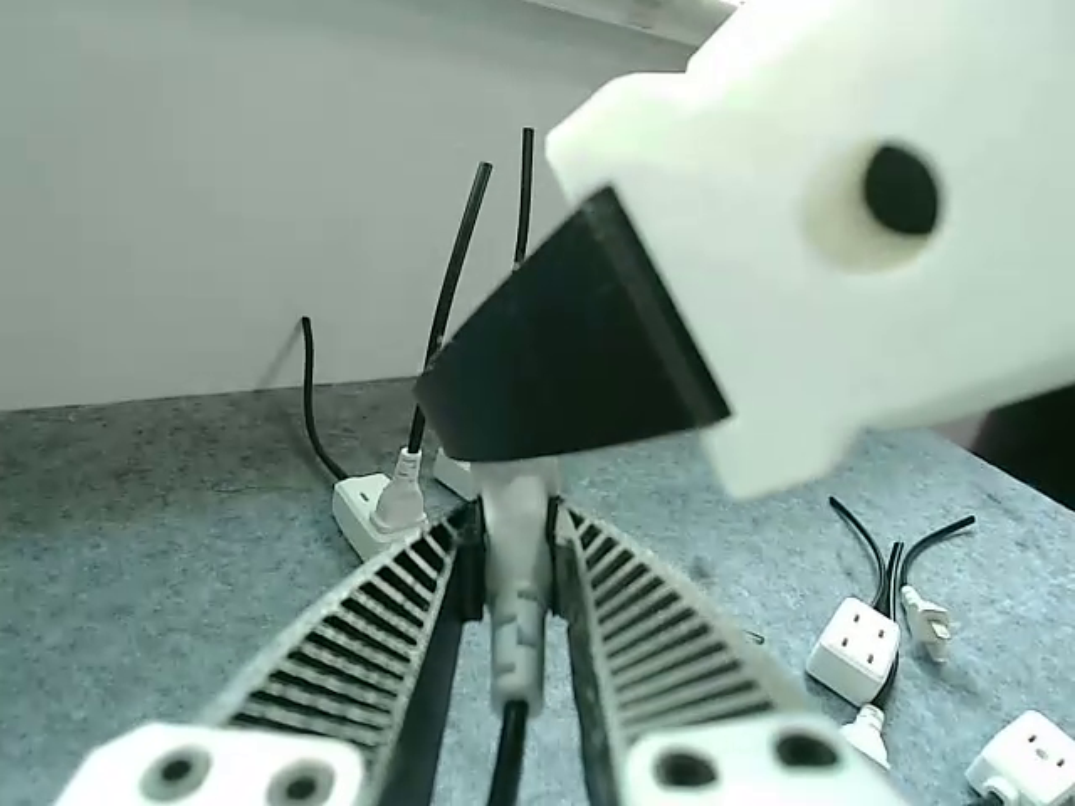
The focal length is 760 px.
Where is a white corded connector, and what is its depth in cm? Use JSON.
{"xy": [378, 511], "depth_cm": 38.8}
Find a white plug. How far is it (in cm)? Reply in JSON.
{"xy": [852, 655], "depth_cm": 36.2}
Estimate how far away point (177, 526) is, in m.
0.377
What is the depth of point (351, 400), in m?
0.544
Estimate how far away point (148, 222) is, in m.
0.444
